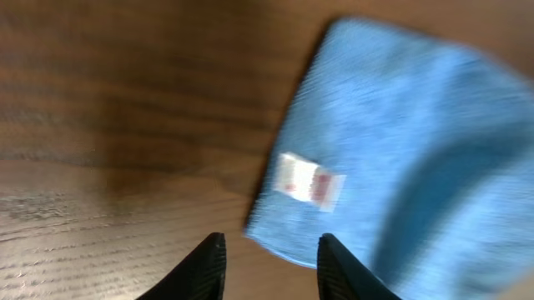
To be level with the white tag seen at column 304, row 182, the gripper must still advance 61 millimetres.
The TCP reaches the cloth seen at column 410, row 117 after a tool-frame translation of 91 millimetres right, 16 millimetres up and 94 millimetres forward.
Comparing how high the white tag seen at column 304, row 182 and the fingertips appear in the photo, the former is higher.
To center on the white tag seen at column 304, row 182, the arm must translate right.
